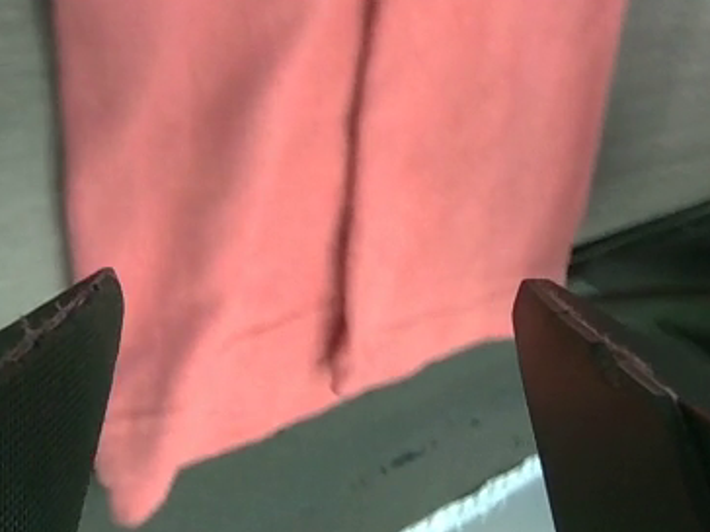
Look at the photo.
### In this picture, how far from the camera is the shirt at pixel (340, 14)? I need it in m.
Approximately 0.217 meters.

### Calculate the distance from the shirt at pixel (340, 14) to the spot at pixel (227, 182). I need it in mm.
Approximately 59 millimeters.

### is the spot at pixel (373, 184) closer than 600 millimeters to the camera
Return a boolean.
True

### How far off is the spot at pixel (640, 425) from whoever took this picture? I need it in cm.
Approximately 9.2 centimeters.

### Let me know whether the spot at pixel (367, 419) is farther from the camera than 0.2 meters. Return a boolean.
True

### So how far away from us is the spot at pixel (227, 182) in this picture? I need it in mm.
Approximately 215 millimeters.

